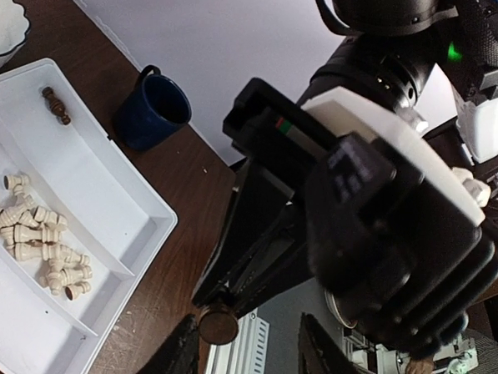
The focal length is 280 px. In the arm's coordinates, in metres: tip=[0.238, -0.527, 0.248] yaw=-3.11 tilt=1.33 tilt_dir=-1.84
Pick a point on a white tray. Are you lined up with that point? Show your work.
White tray: at (28, 331)
Going straight down, the gripper lands at: (65, 343)
Offset right in the picture ≈ -0.039 m
Offset up in the picture ≈ -0.004 m
Picture right, in the arm's axes = (cos(yaw), sin(yaw)) = (cos(-3.11), sin(-3.11)) = (-1.000, -0.032)
Picture up, in the arm's axes = (-sin(yaw), cos(yaw)) = (0.032, -1.000)
Move = offset right × picture right + offset up × picture up = -0.039 × (-1.000, -0.032) + (-0.004) × (0.032, -1.000) = (0.039, 0.005) m
Target = tip + move = (0.238, -0.527) + (0.039, 0.005) = (0.277, -0.522) m
Distance to move = √(0.039² + 0.005²) = 0.039 m
Lined up (within 0.02 m)? 0.039 ≥ 0.02, so no
